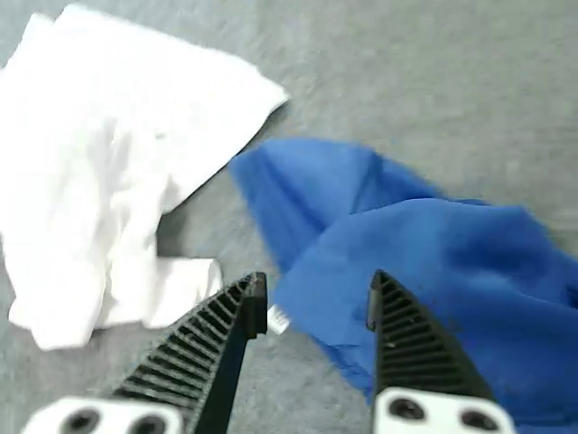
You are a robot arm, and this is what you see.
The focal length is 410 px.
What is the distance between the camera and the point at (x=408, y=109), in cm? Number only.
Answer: 28.6
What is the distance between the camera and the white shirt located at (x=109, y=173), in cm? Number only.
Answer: 26.1
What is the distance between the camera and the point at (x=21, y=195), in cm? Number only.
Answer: 24.8
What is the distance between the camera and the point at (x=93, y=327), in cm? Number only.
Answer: 26.7
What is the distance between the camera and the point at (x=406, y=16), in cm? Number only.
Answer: 30.4
